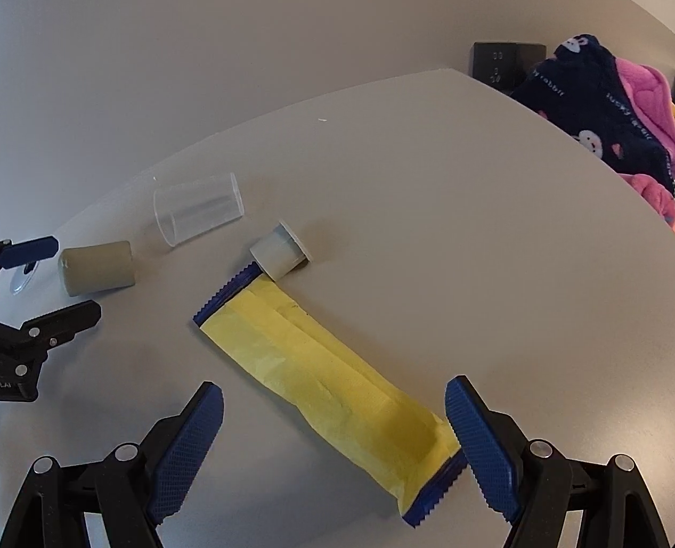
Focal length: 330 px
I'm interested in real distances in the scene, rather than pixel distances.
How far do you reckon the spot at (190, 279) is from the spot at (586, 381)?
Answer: 24.0 centimetres
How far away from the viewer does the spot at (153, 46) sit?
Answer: 21.0 centimetres
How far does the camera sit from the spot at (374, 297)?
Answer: 17.2 centimetres
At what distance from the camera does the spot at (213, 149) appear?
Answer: 28.9 centimetres
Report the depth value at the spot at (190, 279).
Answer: 19.7 centimetres
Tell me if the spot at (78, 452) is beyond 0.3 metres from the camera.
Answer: no
